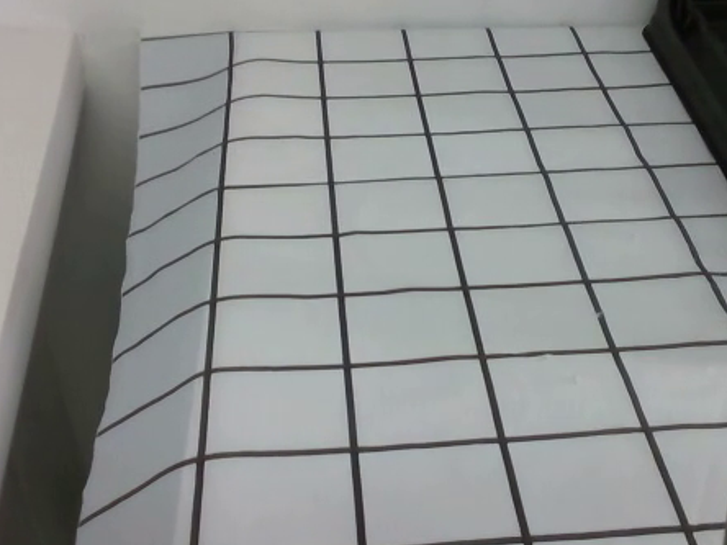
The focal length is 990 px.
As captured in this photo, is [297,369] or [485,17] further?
[485,17]

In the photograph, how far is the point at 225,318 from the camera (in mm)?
364

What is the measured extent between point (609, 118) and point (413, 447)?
241 mm

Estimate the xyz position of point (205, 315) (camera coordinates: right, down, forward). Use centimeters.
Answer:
(-5.7, 1.6, 36.7)

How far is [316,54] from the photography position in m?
0.535

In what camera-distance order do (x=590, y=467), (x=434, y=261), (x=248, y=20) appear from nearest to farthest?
(x=590, y=467), (x=434, y=261), (x=248, y=20)

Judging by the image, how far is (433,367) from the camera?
34.1cm

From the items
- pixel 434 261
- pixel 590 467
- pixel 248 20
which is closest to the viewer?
pixel 590 467

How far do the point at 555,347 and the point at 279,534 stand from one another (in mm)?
122

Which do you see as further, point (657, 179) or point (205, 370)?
point (657, 179)

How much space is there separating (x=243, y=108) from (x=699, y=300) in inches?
9.30

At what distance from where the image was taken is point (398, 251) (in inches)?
15.58

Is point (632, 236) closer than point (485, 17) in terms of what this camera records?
Yes

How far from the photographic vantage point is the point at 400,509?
29.3 centimetres

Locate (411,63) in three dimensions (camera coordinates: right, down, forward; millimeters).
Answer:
(26, -111, 531)

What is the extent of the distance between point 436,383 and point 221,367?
7.3 cm

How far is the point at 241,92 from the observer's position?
50.1 centimetres

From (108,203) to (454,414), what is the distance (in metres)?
0.352

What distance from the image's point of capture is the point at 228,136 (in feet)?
1.535

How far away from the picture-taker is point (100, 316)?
65.7 cm

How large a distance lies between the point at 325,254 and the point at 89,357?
33.2 cm

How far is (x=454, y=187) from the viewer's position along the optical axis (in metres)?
0.433

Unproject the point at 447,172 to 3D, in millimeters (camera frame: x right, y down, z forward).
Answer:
(38, -45, 443)
